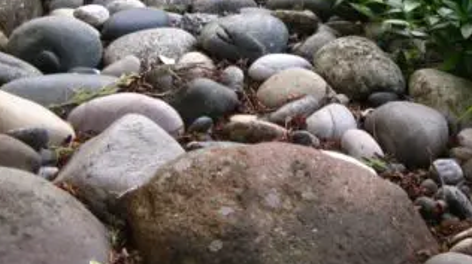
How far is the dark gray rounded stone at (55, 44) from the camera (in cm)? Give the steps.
Edge pixels: (7, 44), (102, 44)
Physical span ≈ 19.5 cm
Apparent span = 102 − 7 = 95 px
Focal length ≈ 1300 px
Depth = focal length × physical span / apparent span = 1300 × 19.5 / 95 = 266.8 cm
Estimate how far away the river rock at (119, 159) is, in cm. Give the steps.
Edge pixels: (76, 196), (160, 126)
Physical span ≈ 18.5 cm
Apparent span = √((160 − 76)² + (196 − 126)²) = 109 px
Depth = focal length × physical span / apparent span = 1300 × 18.5 / 109 = 220.6 cm
